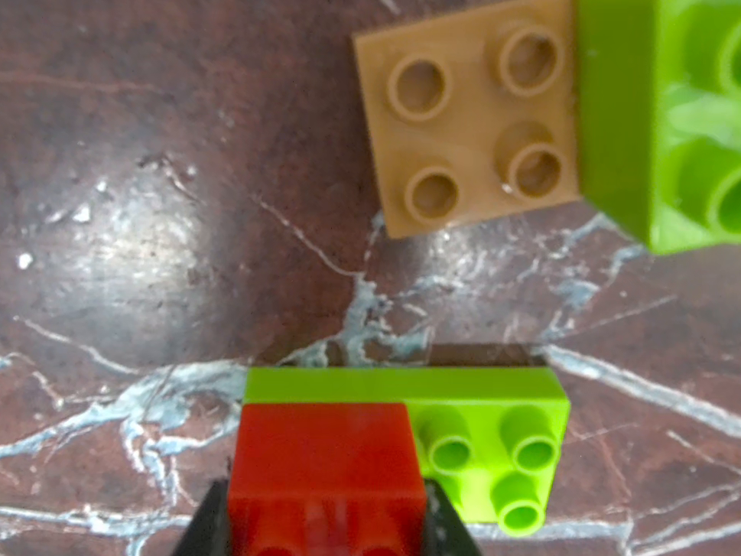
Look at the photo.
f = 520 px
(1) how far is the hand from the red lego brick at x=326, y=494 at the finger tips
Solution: ~1.7cm
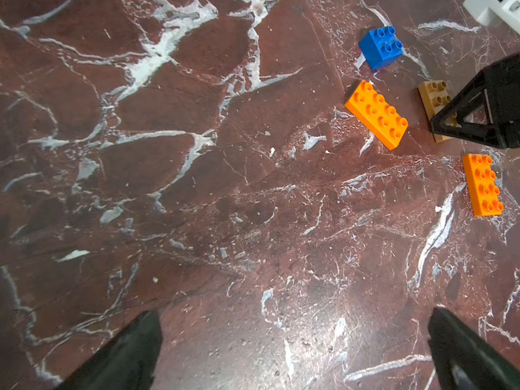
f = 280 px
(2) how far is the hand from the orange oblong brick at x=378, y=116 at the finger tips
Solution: ~21.6cm
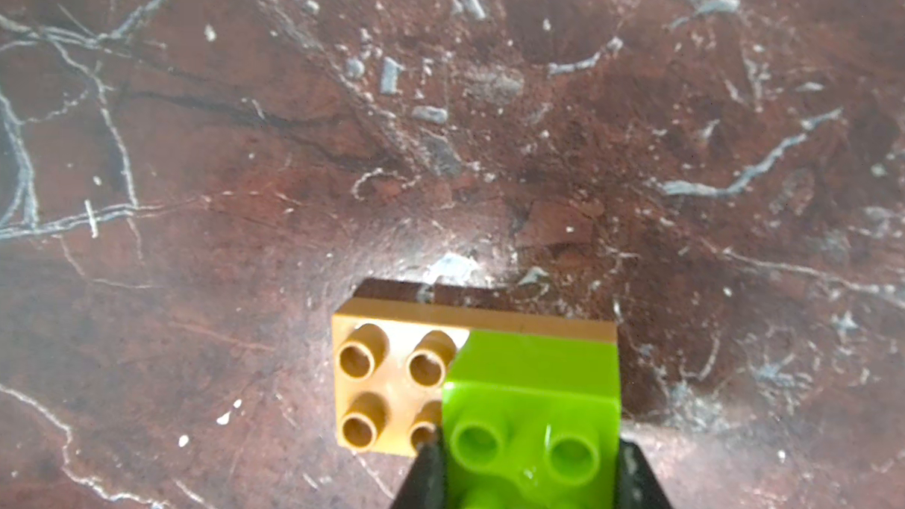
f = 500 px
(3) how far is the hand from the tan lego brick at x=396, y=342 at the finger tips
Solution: ~3.7cm
